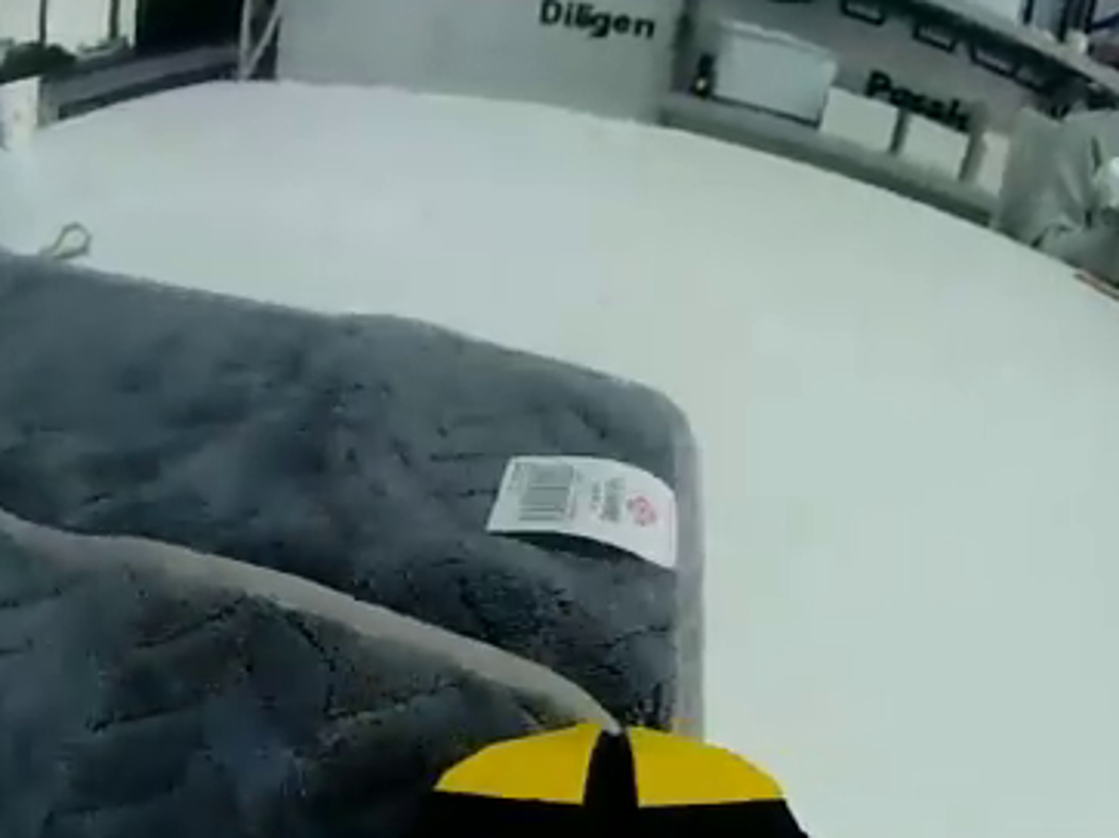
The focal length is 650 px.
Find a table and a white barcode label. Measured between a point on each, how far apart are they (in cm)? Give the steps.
Table: pixel (1046, 562), depth: about 19.4 cm
White barcode label: pixel (587, 500), depth: about 17.4 cm
Gap in the image plane: about 17.3 cm
Depth gap = 19.4 - 17.4 = 2.0 cm
Total distance = sqrt(gap in the image plane^2 + depth gap^2) = sqrt(17.3^2 + 2.0^2) = 17.4 cm
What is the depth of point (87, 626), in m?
0.11
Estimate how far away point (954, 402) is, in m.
0.28
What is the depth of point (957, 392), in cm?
29.6
